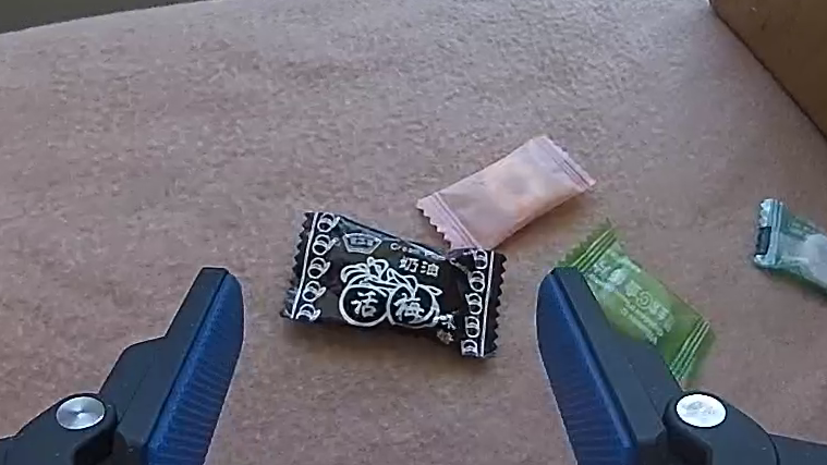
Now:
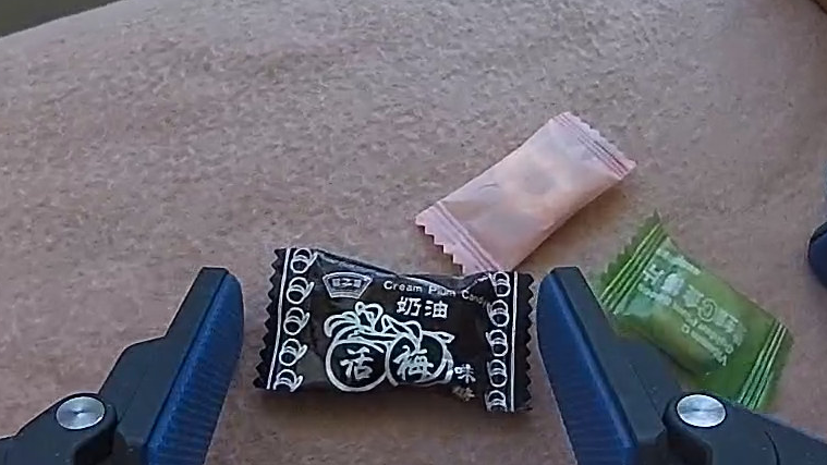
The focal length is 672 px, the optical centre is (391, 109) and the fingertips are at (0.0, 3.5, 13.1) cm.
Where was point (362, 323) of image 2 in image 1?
[371, 273]
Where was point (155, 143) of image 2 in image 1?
[208, 121]
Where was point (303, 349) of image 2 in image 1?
[322, 289]
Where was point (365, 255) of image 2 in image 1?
[376, 224]
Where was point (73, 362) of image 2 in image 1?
[129, 286]
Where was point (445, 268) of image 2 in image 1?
[437, 242]
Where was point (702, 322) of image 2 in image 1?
[638, 309]
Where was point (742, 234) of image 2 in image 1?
[679, 247]
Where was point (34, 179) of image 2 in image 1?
[104, 137]
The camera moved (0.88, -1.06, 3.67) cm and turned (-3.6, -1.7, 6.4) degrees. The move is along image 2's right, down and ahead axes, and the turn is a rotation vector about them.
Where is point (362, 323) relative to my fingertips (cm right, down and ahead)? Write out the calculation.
Match in image 1: (371, 273)
Lens distortion: small
With the camera's turn undone = (371, 273) rotated by (3.6, 1.7, -6.4) degrees = (407, 229)
Disparity in y = 229 − 323 = -94 px
Pixels from centre = 229 − 109 = 120 px
Depth = (focal length × move down − pixels from centre × move ahead) ÷ disparity = (672 × (-1.06) − 120 × 3.67) ÷ (-94) = (-712.32 − 440.4) ÷ (-94) = -1152.72 ÷ (-94) = 12.3 cm
Right of the camera = (x − centre x) × depth ÷ focal length = (362 − 391) × 12.3 ÷ 672 = -0.5 cm
Down from the camera = (y − centre y) × depth ÷ focal length = (323 − 109) × 12.3 ÷ 672 = 3.9 cm
From the fingertips = (right, down, depth) − fingertips = (-0.5, 3.9, 12.3) − (0.0, 3.5, 13.1) = (-0.5, 0.4, -0.8) cm
Between the fingers? yes
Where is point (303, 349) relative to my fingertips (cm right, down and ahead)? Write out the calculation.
Match in image 1: (322, 289)
Lens distortion: small
With the camera's turn undone = (322, 289) rotated by (3.6, 1.7, -6.4) degrees = (361, 249)
Disparity in y = 249 − 349 = -100 px
Pixels from centre = 249 − 109 = 140 px
Depth = (focal length × move down − pixels from centre × move ahead) ÷ disparity = (672 × (-1.06) − 140 × 3.67) ÷ (-100) = (-712.32 − 513.8) ÷ (-100) = -1226.12 ÷ (-100) = 12.3 cm
Right of the camera ≈ -1.7 cm
Down from the camera ≈ 4.6 cm
From the fingertips = (right, down, depth) − fingertips = (-1.7, 4.6, 12.3) − (0.0, 3.5, 13.1) = (-1.7, 1.1, -0.8) cm
Between the fingers? yes
